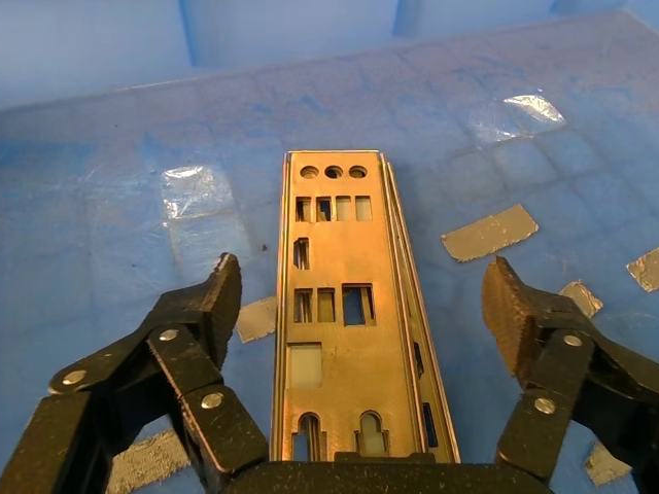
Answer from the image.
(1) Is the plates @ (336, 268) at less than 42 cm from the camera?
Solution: Yes
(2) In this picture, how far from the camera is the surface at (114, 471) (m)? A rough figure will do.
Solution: 0.14 m
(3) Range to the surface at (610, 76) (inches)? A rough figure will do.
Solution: 11 in
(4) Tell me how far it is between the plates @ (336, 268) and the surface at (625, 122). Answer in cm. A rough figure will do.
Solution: 20 cm
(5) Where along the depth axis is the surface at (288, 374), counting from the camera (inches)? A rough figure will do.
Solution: 6 in
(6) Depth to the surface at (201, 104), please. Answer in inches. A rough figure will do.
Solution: 10 in
